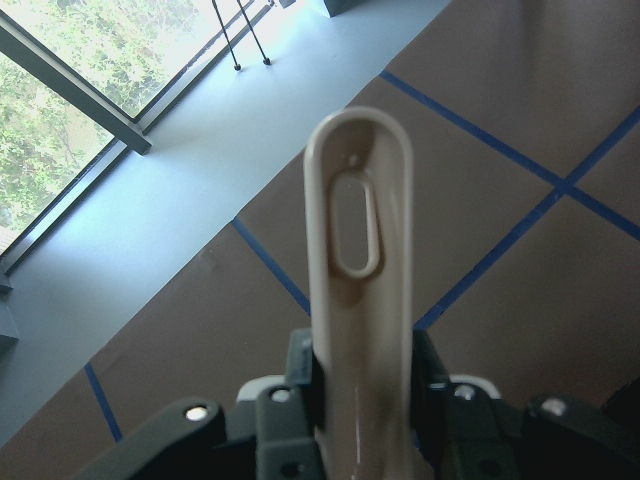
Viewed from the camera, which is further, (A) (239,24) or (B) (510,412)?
(A) (239,24)

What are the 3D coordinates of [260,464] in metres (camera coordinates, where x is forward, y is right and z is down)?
(0.079, -0.011, 0.038)

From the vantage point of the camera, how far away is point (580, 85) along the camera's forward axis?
43.0cm

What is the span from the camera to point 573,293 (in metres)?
0.367

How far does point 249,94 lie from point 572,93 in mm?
1535

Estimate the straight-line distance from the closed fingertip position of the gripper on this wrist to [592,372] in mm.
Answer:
265

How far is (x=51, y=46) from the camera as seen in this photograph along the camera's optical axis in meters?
1.631

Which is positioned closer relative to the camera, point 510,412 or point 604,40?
point 510,412

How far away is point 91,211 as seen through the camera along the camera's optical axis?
6.339 ft

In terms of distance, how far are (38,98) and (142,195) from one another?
0.495 metres

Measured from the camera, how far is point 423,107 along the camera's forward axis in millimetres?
488

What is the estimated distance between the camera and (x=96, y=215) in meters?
1.908

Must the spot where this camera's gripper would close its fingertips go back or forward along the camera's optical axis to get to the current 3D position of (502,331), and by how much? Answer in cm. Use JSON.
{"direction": "forward", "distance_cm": 21.8}

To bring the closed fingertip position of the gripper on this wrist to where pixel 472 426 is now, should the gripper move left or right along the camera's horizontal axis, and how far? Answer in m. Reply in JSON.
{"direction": "right", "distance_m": 0.017}

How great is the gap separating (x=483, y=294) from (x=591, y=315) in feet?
0.264

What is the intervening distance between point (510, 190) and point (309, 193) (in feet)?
1.104

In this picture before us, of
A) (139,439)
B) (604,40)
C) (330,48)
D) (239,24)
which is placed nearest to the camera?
(139,439)

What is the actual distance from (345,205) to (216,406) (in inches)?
13.52

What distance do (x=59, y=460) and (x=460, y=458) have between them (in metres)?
0.562

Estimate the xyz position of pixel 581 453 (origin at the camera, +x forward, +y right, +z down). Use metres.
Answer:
(0.094, 0.051, 0.043)

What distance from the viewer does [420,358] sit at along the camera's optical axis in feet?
0.437

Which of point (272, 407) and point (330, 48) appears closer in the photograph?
point (272, 407)

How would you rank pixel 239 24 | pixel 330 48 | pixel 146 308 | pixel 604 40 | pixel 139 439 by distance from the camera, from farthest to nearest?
pixel 239 24, pixel 330 48, pixel 146 308, pixel 604 40, pixel 139 439

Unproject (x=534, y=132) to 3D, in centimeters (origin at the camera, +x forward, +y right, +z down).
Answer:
(43.1, 19.0, -9.8)

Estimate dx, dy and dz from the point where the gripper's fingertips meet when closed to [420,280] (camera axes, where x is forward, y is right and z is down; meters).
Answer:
(0.261, 0.072, -0.001)

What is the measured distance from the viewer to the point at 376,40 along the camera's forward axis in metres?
1.658

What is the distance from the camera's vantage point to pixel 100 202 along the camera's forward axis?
1.927 meters
